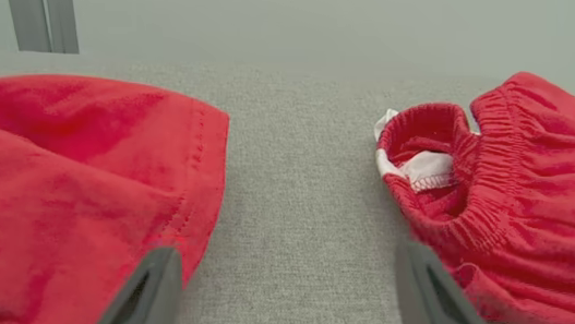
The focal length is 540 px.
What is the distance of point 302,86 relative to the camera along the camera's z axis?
0.393 meters

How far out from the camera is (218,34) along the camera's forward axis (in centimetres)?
69.3

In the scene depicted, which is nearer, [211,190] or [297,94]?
[211,190]

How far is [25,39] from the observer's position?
673 mm

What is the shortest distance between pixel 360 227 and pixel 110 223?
0.121m

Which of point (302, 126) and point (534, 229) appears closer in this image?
point (534, 229)

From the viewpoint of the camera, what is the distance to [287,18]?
0.691 metres

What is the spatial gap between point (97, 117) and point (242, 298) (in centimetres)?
10.4

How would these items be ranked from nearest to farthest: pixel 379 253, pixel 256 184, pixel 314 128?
pixel 379 253
pixel 256 184
pixel 314 128

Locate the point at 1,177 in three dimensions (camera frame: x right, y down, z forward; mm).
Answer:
(-99, 5, 182)

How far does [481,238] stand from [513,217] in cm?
2.1

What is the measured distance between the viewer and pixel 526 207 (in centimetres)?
21.9

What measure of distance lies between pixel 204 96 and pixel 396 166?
0.137 meters

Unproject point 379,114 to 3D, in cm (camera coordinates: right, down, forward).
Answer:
(6.1, -3.1, 36.6)

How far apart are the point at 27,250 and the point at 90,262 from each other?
2.1 centimetres

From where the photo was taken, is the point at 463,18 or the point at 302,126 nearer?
the point at 302,126

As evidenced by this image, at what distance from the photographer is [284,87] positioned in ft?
1.270

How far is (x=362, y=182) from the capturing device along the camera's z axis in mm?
288

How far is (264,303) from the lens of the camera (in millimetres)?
208

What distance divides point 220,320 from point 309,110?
18.7cm

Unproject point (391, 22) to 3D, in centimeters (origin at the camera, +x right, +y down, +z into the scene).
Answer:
(13.1, -17.5, 70.8)

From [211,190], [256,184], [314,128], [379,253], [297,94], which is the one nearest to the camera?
[211,190]

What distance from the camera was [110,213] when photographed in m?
0.183
